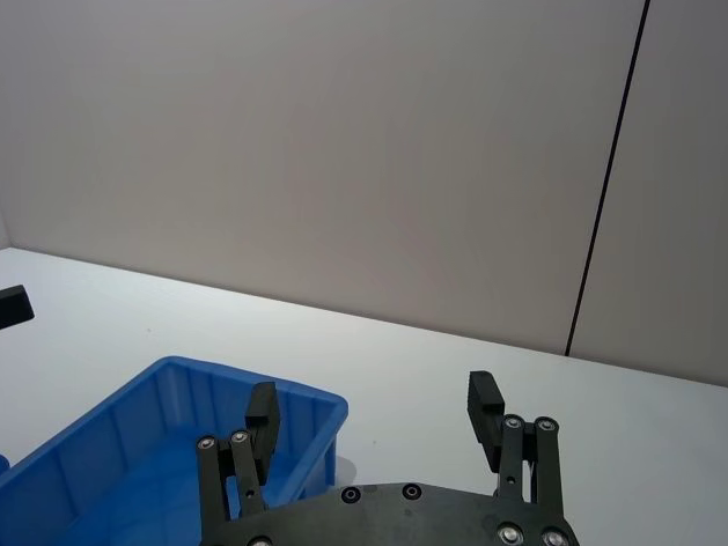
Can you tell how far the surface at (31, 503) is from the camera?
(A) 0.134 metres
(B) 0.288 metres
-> B
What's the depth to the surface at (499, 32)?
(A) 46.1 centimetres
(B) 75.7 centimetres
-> A
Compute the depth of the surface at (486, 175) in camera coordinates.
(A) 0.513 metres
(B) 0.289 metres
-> A
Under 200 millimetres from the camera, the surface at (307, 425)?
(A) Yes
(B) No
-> B
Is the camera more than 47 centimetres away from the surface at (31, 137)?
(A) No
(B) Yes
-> B
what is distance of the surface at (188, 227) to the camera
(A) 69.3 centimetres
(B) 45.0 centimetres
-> A
